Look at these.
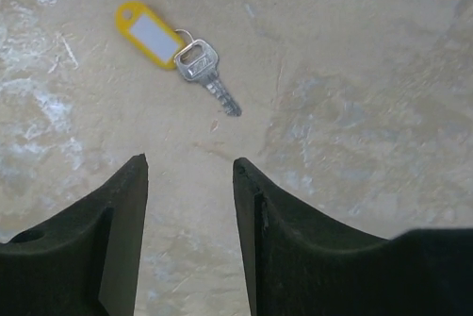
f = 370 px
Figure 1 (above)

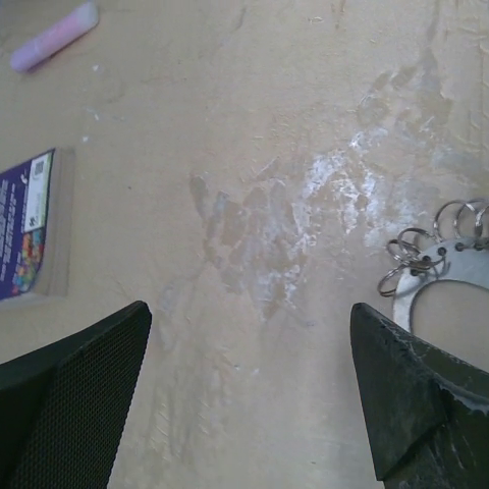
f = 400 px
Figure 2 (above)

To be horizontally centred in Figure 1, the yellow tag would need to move right.
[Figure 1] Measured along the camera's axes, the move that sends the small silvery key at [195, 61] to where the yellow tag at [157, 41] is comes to 2.3 centimetres to the left, 1.1 centimetres up and 0.6 centimetres back.
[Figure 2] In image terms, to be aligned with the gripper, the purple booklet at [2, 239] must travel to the right.
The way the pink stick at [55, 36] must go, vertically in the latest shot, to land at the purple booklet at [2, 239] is down.
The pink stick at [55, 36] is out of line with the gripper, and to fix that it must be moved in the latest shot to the right.
